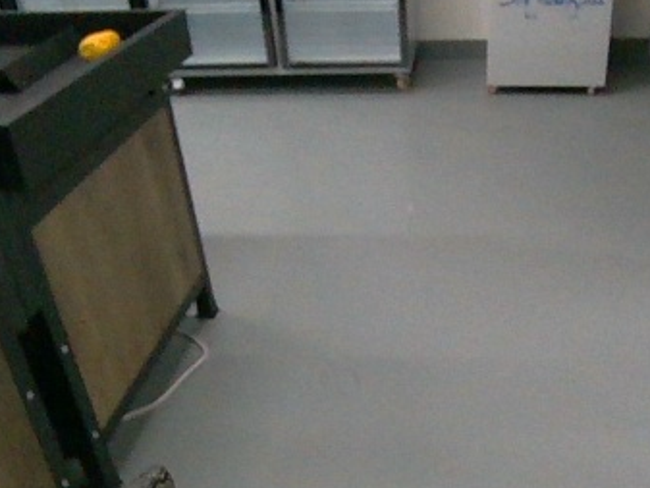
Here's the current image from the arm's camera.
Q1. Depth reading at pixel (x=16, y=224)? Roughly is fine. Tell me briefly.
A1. Roughly 1.2m.

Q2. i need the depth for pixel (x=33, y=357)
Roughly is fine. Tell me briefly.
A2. Roughly 1.2m.

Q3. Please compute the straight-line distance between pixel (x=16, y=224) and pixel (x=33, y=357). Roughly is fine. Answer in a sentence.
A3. It comes to 0.2m.

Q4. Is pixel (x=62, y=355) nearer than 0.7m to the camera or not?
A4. Nope

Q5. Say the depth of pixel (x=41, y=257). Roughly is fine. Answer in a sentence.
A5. Its depth is about 1.2m.

